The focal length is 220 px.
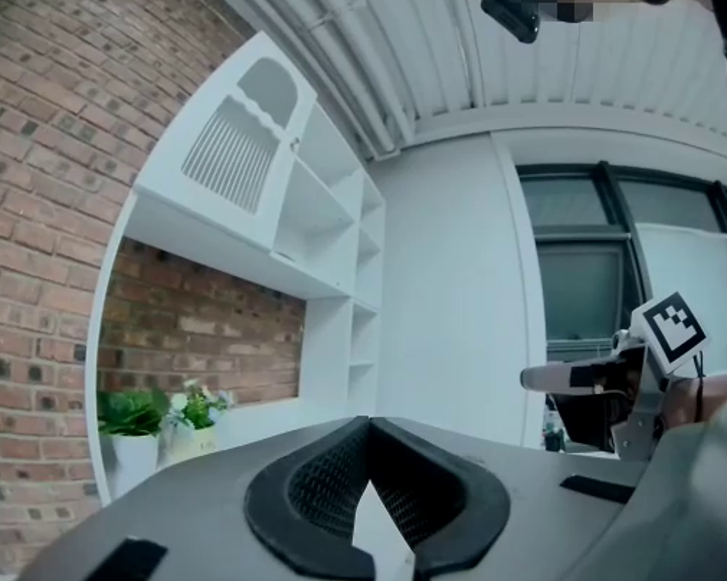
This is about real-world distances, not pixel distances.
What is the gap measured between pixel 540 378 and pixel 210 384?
2.633 ft

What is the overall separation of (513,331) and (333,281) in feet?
3.20

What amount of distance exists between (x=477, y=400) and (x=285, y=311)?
106.9 centimetres

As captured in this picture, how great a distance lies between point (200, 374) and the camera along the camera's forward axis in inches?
21.63

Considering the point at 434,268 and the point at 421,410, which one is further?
the point at 434,268

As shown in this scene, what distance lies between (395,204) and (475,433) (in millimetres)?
1573

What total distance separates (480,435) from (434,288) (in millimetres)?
873

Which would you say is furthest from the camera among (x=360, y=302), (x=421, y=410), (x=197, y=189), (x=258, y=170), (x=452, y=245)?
(x=452, y=245)

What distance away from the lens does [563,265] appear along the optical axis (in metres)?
1.24

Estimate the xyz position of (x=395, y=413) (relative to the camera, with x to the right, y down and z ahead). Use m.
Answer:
(0.187, 0.716, 1.148)

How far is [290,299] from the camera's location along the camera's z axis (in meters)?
0.94

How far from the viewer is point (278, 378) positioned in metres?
0.83

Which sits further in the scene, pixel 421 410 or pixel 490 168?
pixel 490 168

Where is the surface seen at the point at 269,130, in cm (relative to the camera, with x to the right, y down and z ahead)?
(-23.3, -41.0, 46.8)

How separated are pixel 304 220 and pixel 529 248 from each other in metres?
1.24

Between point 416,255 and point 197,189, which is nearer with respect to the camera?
point 197,189

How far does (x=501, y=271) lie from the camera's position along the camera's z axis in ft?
3.75

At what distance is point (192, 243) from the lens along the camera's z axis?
426 mm

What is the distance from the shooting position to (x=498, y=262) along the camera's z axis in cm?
116.3

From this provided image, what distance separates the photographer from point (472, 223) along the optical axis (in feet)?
4.24

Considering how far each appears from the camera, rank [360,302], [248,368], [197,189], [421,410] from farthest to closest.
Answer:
[421,410] > [360,302] > [248,368] > [197,189]

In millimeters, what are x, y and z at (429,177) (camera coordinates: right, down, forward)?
(491, -854, 1527)

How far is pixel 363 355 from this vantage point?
101.9cm
